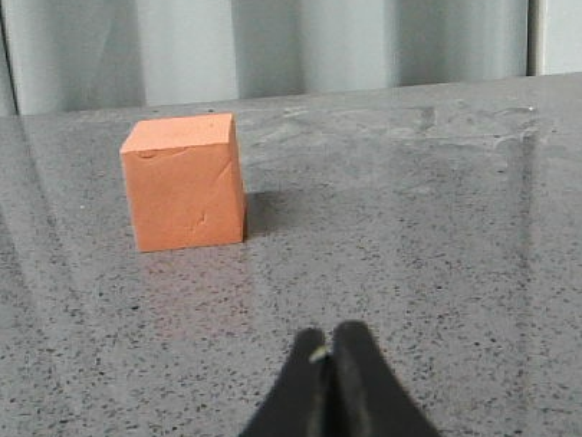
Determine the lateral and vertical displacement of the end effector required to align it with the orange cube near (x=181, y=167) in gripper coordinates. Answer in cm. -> Left by 8.6 centimetres, down by 5.7 centimetres.
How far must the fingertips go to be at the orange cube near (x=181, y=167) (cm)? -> 29.0 centimetres.
